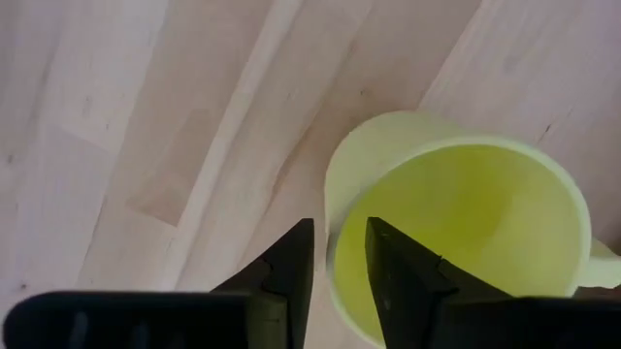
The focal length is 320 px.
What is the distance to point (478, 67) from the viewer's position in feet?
0.55

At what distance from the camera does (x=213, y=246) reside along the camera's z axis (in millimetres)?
205

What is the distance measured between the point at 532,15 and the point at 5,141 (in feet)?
0.99

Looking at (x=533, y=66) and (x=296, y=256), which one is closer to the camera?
(x=296, y=256)

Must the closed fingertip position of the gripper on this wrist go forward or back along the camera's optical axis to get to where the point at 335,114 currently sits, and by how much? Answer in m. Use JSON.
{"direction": "forward", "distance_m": 0.067}

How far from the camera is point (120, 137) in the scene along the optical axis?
0.18 metres

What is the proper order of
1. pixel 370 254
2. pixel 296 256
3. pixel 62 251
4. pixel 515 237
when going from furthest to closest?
pixel 62 251 → pixel 515 237 → pixel 370 254 → pixel 296 256

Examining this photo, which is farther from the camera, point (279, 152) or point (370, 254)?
point (279, 152)

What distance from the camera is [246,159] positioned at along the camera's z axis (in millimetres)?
186

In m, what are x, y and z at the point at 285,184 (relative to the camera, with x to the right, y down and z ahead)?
(-0.017, 0.004, 0.191)

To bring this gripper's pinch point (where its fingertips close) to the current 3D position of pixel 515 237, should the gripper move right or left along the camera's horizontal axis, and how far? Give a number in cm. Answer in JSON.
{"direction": "right", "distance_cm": 6.8}

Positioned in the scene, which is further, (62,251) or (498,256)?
(62,251)

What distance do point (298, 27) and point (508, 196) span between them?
4.99 inches

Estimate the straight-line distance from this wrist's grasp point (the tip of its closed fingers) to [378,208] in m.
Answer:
0.06

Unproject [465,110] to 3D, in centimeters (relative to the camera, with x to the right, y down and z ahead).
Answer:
(8.5, -3.8, 17.6)

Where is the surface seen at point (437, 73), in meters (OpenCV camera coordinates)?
(0.067, -0.057, 0.170)

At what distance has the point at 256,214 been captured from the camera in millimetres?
198

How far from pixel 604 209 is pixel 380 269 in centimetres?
19.7

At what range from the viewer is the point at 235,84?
172mm

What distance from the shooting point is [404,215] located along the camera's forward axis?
168 mm

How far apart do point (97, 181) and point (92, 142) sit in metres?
0.02

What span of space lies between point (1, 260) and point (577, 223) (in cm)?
31.7

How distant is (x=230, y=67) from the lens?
16.9 centimetres

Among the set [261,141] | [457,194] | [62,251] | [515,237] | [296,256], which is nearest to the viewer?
[296,256]

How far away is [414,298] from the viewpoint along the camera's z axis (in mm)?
65

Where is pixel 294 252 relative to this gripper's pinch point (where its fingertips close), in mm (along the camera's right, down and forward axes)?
(-15, -1, -34)

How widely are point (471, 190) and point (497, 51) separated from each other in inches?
3.16
